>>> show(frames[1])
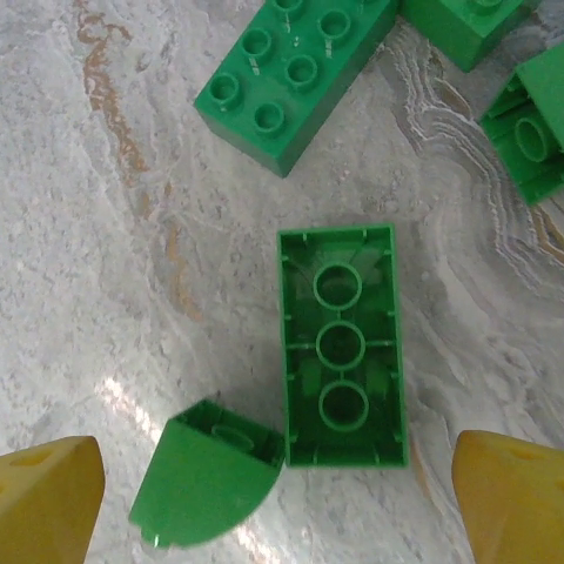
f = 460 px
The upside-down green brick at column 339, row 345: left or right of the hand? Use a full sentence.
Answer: To line up with the upside-down green brick at column 339, row 345, the gripper must shift right.
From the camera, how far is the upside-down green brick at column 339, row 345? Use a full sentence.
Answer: The upside-down green brick at column 339, row 345 lies at roughly 12.9 cm from the camera.
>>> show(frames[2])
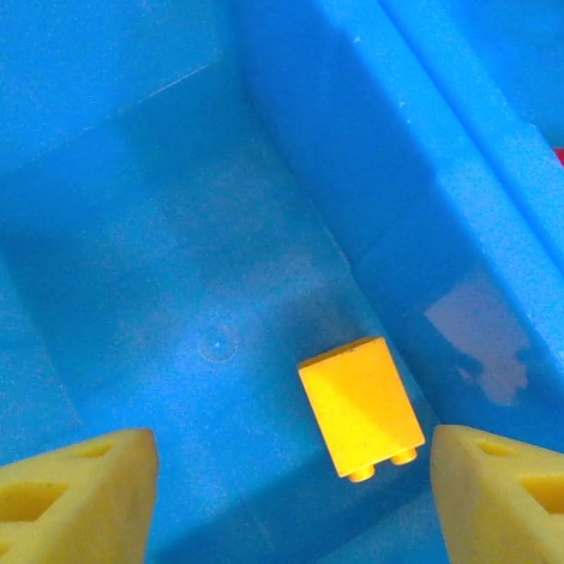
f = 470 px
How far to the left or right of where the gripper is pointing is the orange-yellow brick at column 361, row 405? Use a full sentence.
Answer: The lateral offset of the orange-yellow brick at column 361, row 405 from the gripper fingertips is 2.4 cm to the right.
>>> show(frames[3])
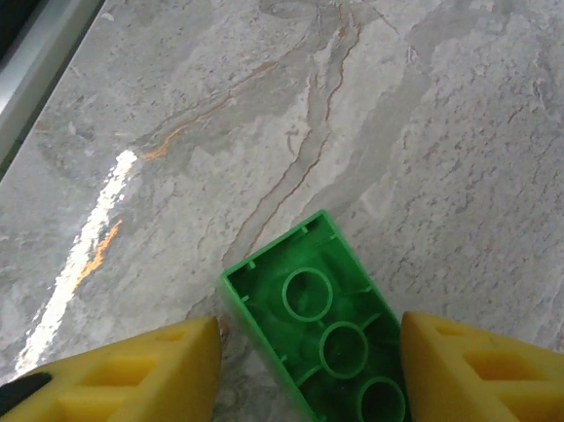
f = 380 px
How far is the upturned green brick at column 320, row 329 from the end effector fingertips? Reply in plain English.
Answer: Straight-line range from the fingertips to the upturned green brick at column 320, row 329: 0.3 cm.
